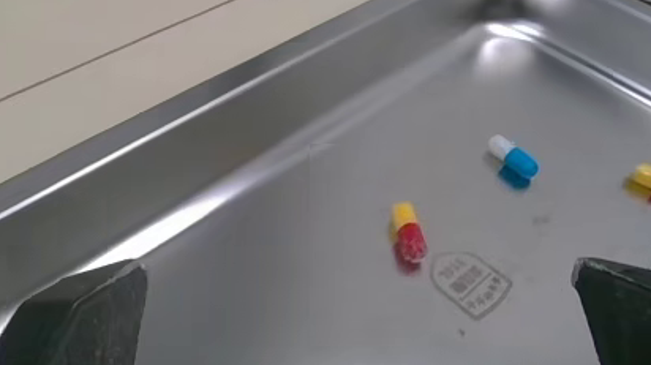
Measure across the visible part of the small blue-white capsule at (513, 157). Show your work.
True span ≈ 2.0 cm
Edges: (490, 140), (534, 173)
Span in pixels = √((534 - 490)² + (173 - 140)²) = 55 px
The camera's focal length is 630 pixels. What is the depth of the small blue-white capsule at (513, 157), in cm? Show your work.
Distance = focal length · true span / span in pixels = 630 · 2.0 / 55 = 22.9 cm
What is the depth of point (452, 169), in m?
0.220
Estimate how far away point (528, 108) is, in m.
0.246
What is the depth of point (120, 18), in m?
0.269
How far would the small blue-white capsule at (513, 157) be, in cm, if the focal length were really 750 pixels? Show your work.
Distance = focal length · true span / span in pixels = 750 · 2.0 / 55 = 27.3 cm
